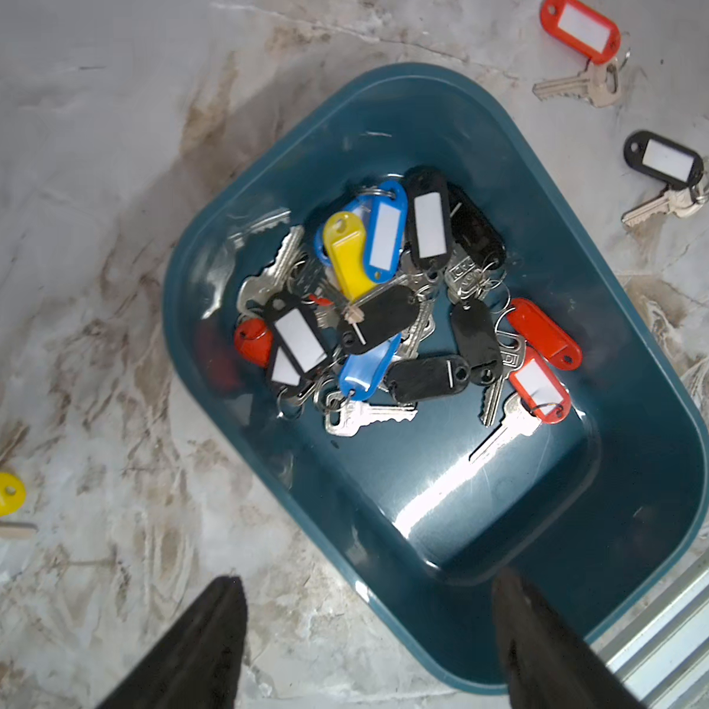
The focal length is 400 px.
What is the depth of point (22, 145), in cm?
19.9
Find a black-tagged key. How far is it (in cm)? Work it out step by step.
Pixel: (426, 377)
Edge pixels: (385, 385), (470, 371)
Apparent span = √((470 − 385)² + (385 − 371)²) = 86 px
Real span ≈ 4.9 cm
Distance from the camera = focal length × real span ÷ apparent span = 400 × 4.9 ÷ 86 = 22.8 cm
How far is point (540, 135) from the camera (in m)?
0.229
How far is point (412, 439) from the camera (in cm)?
23.3
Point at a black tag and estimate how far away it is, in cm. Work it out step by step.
Pixel: (391, 311)
Edge pixels: (340, 340), (416, 296)
Apparent span = √((416 − 340)² + (340 − 296)²) = 88 px
Real span ≈ 4.7 cm
Distance from the camera = focal length × real span ÷ apparent span = 400 × 4.7 ÷ 88 = 21.4 cm
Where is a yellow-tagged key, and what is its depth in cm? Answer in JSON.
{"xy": [344, 232], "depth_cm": 20.0}
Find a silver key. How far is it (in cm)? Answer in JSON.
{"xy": [521, 424], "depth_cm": 23.8}
